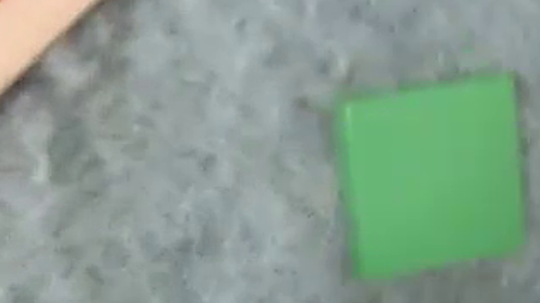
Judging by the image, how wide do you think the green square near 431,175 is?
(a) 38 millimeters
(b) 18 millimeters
(a) 38 millimeters
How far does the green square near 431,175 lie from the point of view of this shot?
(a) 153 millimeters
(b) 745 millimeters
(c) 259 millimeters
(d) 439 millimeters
(a) 153 millimeters
